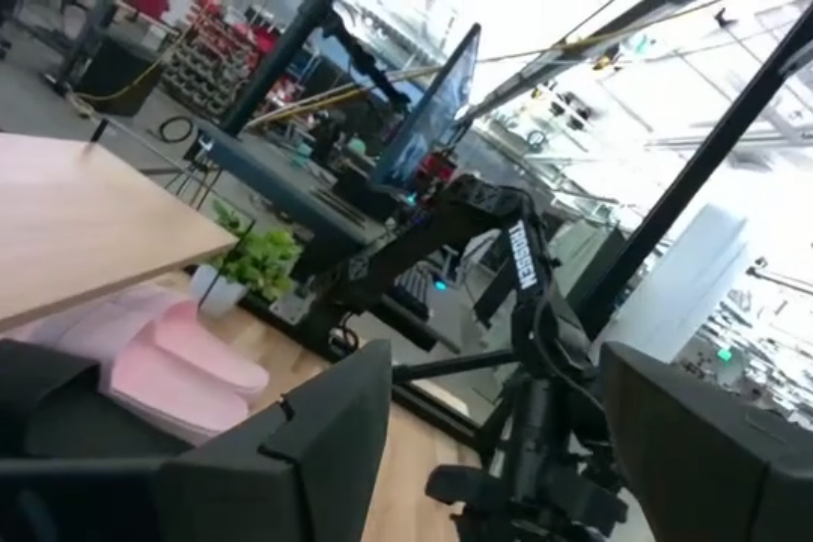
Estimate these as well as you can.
L/R of the black slide at <42, 414> w.r.t. gripper: Left
TCP to the black slide at <42, 414> along tool axis: 211 millimetres
